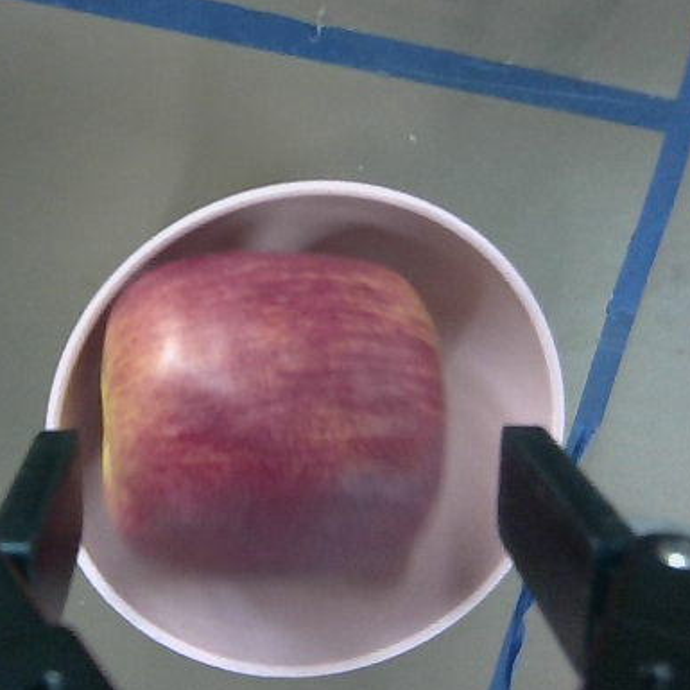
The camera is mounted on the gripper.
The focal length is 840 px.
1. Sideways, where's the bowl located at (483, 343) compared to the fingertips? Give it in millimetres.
52mm right.
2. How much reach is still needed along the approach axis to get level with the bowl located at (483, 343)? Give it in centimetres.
Roughly 5.9cm.
